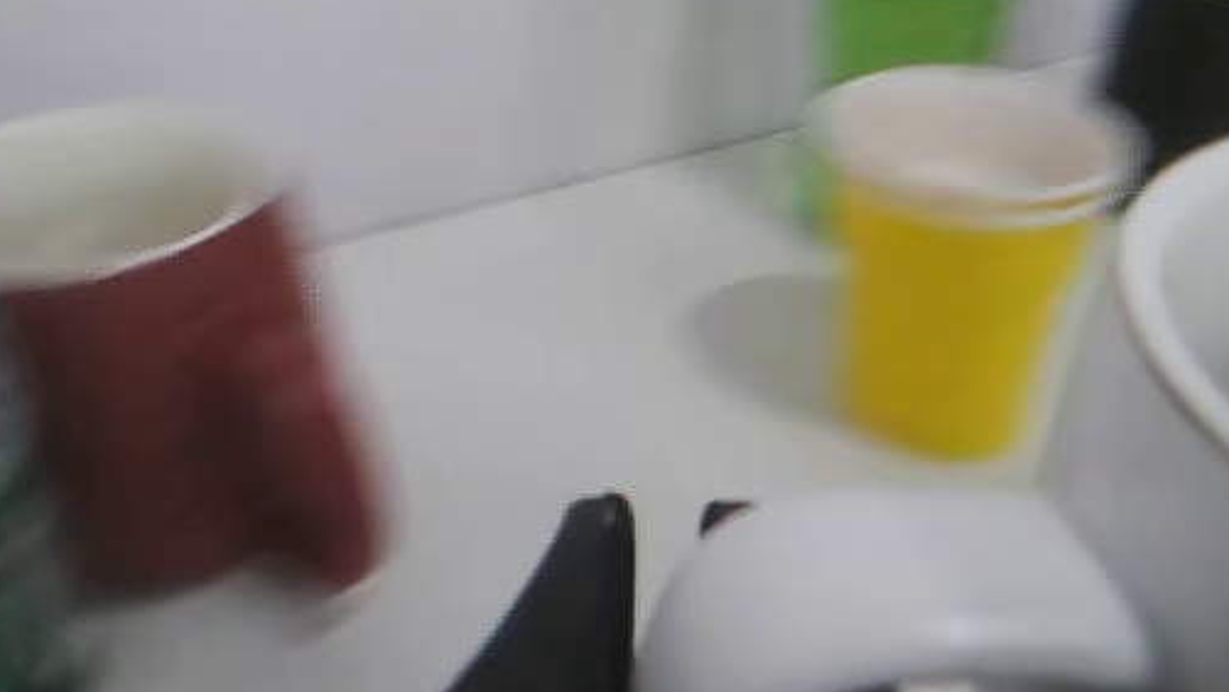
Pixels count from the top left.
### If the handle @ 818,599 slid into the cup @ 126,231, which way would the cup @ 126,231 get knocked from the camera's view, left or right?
left

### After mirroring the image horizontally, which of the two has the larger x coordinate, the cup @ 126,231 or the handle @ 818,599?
the cup

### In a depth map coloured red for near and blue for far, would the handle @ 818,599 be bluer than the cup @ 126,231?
no

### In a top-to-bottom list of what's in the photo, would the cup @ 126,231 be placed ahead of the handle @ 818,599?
yes

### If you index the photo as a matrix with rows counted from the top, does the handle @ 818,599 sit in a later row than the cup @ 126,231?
yes

